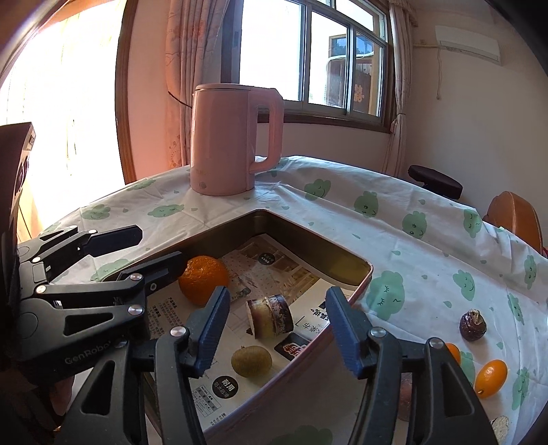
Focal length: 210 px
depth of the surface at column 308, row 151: 1.4 meters
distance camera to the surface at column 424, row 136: 1.7 meters
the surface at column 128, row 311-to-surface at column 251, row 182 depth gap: 0.3 meters
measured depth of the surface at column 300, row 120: 1.2 meters
